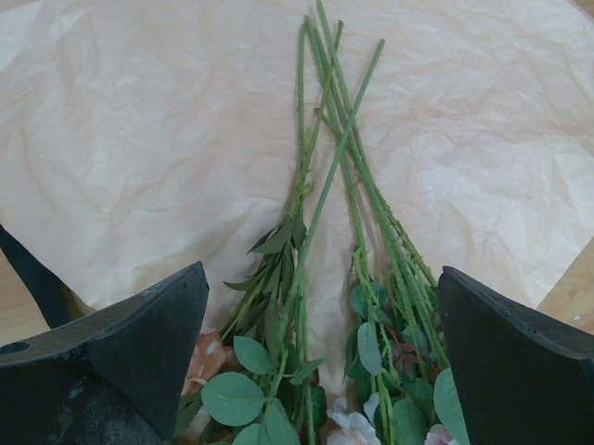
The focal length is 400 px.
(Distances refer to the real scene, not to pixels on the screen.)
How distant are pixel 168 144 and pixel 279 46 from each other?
139 millimetres

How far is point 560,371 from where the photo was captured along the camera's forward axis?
6.9 centimetres

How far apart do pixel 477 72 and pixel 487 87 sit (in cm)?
1.9

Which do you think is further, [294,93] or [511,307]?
[294,93]

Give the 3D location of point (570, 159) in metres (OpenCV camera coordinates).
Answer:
(0.267, -0.061, 0.372)

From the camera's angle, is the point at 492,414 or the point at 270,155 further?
the point at 270,155

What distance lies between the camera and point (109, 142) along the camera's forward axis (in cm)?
32.7

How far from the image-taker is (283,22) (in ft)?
1.250

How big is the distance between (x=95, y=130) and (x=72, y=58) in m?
0.063

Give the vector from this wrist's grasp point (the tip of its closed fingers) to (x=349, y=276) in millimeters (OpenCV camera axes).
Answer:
(35, 27, 187)

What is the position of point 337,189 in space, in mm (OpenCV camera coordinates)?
(36, -29, 353)

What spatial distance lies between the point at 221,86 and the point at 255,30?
6.7cm

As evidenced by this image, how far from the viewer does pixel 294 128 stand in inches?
14.16

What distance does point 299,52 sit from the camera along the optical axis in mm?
376

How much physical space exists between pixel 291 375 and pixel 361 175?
0.570 feet

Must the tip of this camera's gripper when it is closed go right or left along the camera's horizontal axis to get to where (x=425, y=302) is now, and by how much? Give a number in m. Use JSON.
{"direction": "right", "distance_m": 0.091}

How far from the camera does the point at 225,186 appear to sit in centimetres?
33.2

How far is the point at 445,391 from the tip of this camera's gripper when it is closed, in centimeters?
17.5

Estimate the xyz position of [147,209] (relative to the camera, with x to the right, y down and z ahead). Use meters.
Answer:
(-0.114, -0.010, 0.317)

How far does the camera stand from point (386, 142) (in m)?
0.367

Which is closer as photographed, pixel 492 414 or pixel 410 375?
pixel 492 414

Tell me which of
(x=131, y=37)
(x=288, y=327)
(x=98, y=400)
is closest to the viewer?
(x=98, y=400)

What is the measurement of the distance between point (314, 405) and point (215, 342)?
9.6 cm

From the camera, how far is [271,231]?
0.319 metres

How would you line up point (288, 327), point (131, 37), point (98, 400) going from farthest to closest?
point (131, 37) > point (288, 327) > point (98, 400)

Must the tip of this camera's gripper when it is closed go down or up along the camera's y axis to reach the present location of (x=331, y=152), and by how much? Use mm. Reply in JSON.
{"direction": "up", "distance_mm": 82}

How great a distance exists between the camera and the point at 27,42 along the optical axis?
1.088 ft
